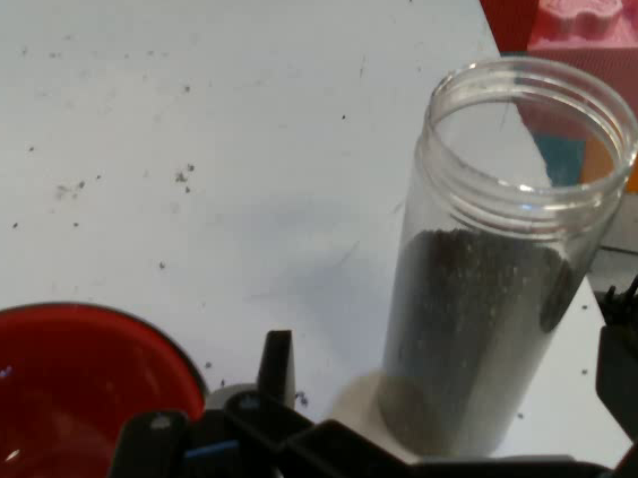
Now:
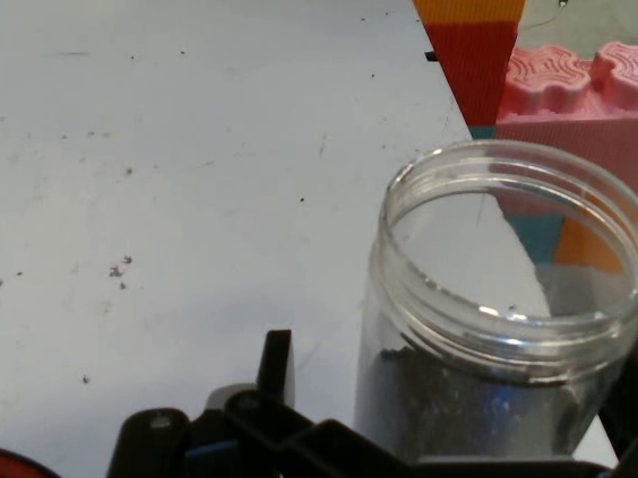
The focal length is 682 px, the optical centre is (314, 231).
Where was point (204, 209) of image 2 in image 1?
[255, 124]
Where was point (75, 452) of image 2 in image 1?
[157, 322]
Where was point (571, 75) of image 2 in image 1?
[604, 1]
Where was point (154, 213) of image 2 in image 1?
[211, 126]
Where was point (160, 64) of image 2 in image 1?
out of view
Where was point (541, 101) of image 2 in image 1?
[572, 27]
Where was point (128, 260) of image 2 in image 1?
[191, 168]
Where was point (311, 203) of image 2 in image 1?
[352, 121]
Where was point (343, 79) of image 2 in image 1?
[382, 4]
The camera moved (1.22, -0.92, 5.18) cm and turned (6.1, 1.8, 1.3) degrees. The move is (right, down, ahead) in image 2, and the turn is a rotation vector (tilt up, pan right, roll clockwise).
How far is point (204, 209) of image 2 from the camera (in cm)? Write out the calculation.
Same point in image 1: (255, 124)
Lens distortion: small
Without the rotation = (255, 124) rotated by (-6.1, -1.8, -1.3) degrees = (233, 199)
Disparity in x = 233 − 204 = 29 px
Pixels from centre = 233 − 314 = -81 px
Depth = (focal length × move right − pixels from centre × move ahead) ÷ disparity = (682 × 1.22 − (-81) × 5.18) ÷ 29 = (832.04 − (-419.58)) ÷ 29 = 1251.62 ÷ 29 = 43.2 cm
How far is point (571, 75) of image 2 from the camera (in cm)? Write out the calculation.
Same point in image 1: (604, 1)
Lens distortion: small
Without the rotation = (604, 1) rotated by (-6.1, -1.8, -1.3) degrees = (567, 76)
Disparity in x = 567 − 571 = -4 px, too small to triangulate
Depth ≈ 95.0 cm
